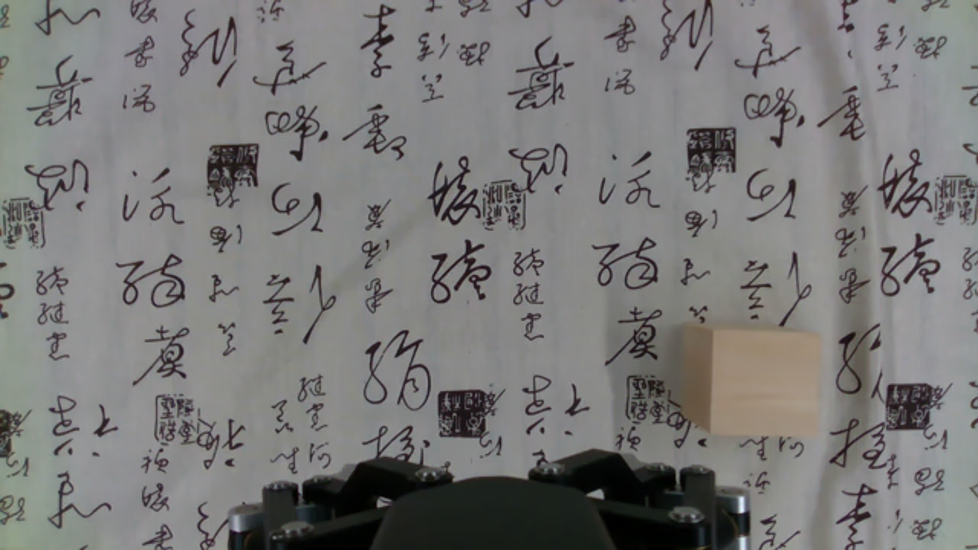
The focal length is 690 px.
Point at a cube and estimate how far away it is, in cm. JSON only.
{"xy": [752, 364], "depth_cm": 38.6}
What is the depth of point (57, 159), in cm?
43.2
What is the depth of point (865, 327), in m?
0.440
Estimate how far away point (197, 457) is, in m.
0.435
